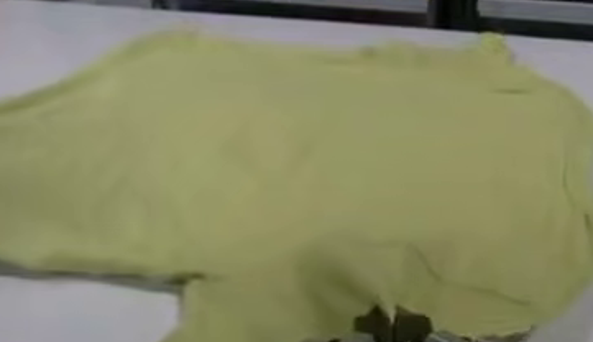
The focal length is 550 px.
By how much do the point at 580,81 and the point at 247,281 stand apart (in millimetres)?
434

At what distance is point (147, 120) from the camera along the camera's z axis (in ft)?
1.570

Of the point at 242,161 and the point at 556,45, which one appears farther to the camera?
the point at 556,45

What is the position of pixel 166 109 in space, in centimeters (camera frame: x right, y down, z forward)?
(-10.9, -5.2, 49.5)

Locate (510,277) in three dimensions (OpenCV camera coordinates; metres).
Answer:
(0.119, 0.059, 0.289)

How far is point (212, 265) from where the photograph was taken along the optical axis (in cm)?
31.7

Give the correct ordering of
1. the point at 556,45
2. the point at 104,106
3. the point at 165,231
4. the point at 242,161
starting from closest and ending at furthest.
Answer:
the point at 165,231, the point at 242,161, the point at 104,106, the point at 556,45

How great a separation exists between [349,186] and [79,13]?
60.8 cm

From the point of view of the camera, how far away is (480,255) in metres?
0.304

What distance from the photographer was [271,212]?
1.176ft

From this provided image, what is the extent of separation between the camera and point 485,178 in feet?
1.235

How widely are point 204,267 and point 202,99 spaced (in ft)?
0.739

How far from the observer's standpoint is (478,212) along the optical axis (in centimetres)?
34.2

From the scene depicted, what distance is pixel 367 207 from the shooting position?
0.354 metres

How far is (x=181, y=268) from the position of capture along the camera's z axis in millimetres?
317

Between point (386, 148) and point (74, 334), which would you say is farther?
point (386, 148)

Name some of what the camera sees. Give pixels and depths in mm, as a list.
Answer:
- cloth [306, 160]: 409 mm

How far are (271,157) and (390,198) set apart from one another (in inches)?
3.94
